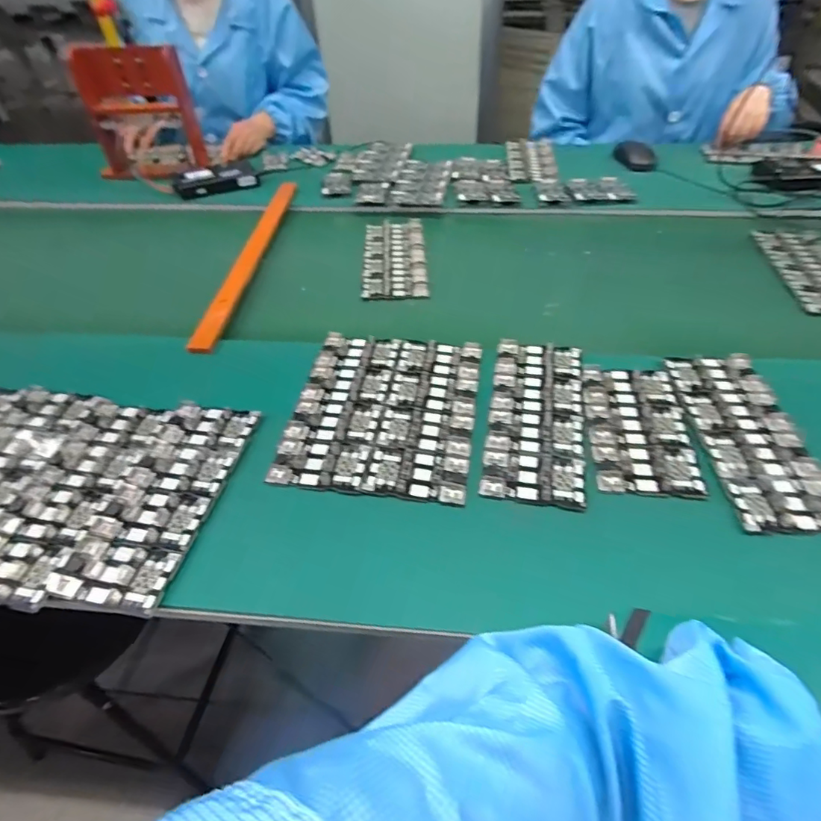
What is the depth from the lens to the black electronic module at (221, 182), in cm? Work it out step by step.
Edges: (173, 189), (256, 172)
Actual span parallel to the image plane ≈ 16.9 cm
Span in pixels = √((256 - 173)² + (189 - 172)²) = 85 px
Focal length ≈ 500 px
Depth = focal length × actual span / span in pixels = 500 × 16.9 / 85 = 99.4 cm
